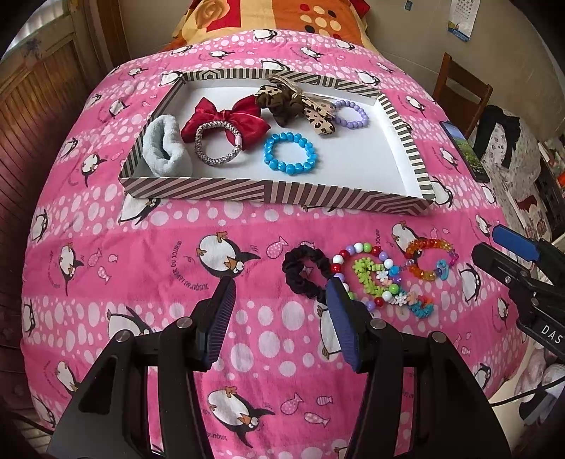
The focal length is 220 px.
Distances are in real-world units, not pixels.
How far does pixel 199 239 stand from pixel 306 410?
176 millimetres

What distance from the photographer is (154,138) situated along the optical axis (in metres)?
0.17

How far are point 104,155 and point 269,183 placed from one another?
242mm

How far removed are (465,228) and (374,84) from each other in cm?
32.2

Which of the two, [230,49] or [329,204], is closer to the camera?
[329,204]

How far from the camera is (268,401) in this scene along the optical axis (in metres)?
0.14

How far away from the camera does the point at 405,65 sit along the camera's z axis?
0.62 m

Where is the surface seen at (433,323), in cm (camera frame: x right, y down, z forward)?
(16.0, 9.6, 17.0)

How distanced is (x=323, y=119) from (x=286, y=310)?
0.755 ft

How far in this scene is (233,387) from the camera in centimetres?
13.8

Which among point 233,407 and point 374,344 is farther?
point 233,407

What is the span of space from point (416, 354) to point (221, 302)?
3.45 inches

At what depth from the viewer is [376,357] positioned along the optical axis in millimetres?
61

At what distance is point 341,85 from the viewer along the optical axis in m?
0.28

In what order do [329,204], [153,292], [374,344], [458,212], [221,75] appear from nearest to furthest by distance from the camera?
[374,344], [153,292], [329,204], [458,212], [221,75]

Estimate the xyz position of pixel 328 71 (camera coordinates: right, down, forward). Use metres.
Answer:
(0.096, -0.311, 0.333)

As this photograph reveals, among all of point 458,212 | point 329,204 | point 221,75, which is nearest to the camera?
point 329,204

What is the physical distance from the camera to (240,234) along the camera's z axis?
19.3 centimetres

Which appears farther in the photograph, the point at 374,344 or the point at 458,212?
the point at 458,212

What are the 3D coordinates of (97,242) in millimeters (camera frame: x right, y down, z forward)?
(-192, 11, 171)

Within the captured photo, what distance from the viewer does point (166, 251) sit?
177 millimetres

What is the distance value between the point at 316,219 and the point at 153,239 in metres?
0.16

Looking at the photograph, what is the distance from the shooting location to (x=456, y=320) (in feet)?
0.57
